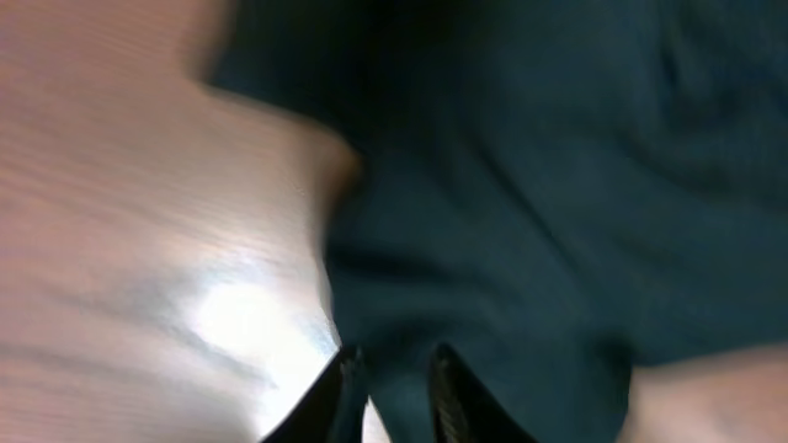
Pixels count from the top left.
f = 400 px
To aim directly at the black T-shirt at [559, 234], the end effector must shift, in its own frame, down.
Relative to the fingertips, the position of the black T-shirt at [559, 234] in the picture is higher.
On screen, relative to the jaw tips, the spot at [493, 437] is lower.
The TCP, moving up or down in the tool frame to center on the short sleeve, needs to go 6 cm up.
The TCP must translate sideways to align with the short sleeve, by 5 cm to the left.
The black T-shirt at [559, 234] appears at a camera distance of 24 cm.
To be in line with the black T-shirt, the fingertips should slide 10 cm to the right.
